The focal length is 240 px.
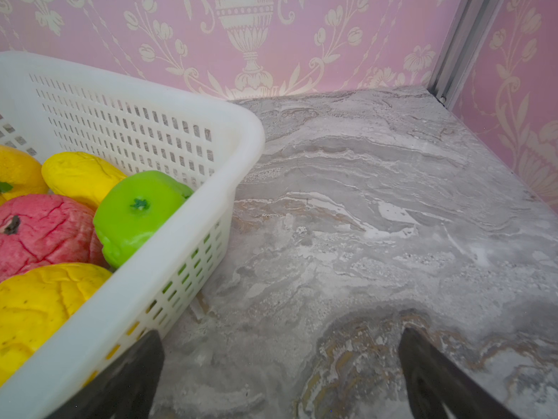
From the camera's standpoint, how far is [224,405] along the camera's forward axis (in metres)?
0.143

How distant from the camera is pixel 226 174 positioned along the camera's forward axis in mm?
119

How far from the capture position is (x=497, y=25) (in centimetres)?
32.3

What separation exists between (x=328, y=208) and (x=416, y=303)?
0.333 ft

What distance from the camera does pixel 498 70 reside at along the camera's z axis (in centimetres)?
32.9

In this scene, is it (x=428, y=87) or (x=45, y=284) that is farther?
(x=428, y=87)

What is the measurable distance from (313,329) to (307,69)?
1.222 ft

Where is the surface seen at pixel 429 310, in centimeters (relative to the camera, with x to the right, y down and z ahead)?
(10.5, 6.6, 17.0)

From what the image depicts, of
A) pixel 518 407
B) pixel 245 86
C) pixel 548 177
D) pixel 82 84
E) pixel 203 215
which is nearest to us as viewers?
pixel 203 215

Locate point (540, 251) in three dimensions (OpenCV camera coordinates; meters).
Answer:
(0.211, 0.031, 0.195)

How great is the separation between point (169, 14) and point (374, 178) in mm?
351

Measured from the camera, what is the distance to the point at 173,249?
0.312ft

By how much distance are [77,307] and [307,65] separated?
0.408m

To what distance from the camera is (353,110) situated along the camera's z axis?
348mm

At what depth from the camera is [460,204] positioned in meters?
0.229

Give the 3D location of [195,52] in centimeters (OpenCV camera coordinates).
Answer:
(-13.0, -22.8, 36.8)

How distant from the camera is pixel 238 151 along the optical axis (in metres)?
0.128

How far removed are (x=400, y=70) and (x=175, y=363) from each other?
1.583ft

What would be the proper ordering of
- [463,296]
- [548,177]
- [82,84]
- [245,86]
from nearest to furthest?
1. [463,296]
2. [82,84]
3. [548,177]
4. [245,86]

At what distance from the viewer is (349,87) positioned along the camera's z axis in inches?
16.54

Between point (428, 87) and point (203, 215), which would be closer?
point (203, 215)

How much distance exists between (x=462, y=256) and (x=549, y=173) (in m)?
0.198

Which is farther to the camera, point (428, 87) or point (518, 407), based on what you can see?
point (428, 87)
